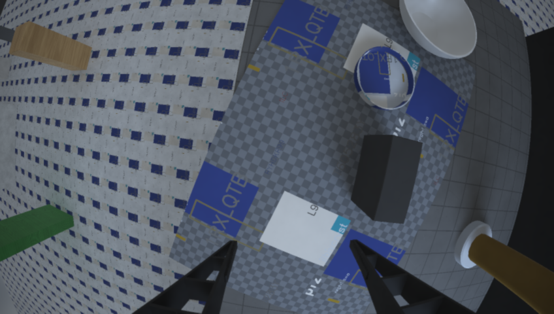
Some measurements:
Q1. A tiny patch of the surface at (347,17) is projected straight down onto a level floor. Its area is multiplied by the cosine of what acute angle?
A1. 0 deg

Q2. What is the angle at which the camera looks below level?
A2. 85 deg

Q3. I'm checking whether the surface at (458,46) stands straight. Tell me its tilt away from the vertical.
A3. 33 deg

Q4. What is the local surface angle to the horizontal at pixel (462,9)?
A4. 79 deg

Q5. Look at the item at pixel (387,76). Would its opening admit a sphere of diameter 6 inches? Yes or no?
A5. no

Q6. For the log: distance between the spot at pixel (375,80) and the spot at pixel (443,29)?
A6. 7 inches

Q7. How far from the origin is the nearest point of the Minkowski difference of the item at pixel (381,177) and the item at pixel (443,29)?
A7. 5 inches

